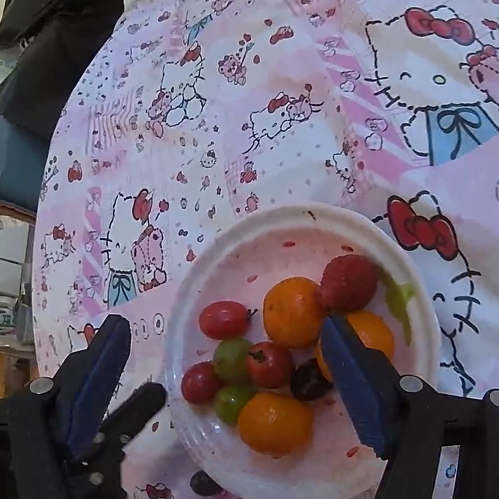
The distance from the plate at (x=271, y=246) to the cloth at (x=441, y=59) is 179 millimeters.
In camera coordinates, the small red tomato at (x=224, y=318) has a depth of 225 millimeters.
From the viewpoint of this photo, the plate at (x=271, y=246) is 230 millimeters away.
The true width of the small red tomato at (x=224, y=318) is 37 millimeters.
